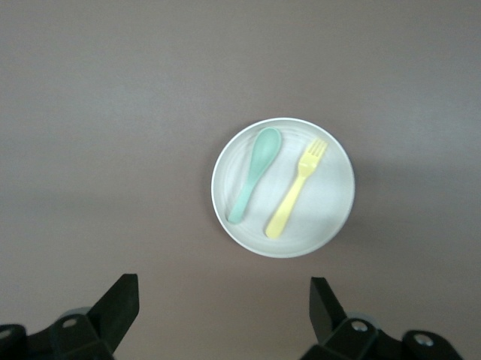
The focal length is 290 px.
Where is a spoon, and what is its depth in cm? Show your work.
Location: (266, 148)
Endpoints: (240, 220), (273, 127)
Apparent span = √((273 − 240)² + (220 − 127)²) = 99 px
Actual span ≈ 14.4 cm
Depth = focal length × actual span ÷ apparent span = 290 × 14.4 ÷ 99 = 42.2 cm
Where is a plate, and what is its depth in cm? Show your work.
Location: (323, 206)
Endpoints: (211, 187), (354, 187)
Apparent span = 354 − 211 = 143 px
Actual span ≈ 20.3 cm
Depth = focal length × actual span ÷ apparent span = 290 × 20.3 ÷ 143 = 41.2 cm
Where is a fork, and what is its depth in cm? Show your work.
Location: (310, 160)
Endpoints: (269, 237), (320, 140)
Apparent span = √((320 − 269)² + (237 − 140)²) = 110 px
Actual span ≈ 16.1 cm
Depth = focal length × actual span ÷ apparent span = 290 × 16.1 ÷ 110 = 42.4 cm
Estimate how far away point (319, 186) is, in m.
0.428
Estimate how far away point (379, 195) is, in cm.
43.1
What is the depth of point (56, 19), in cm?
40.4
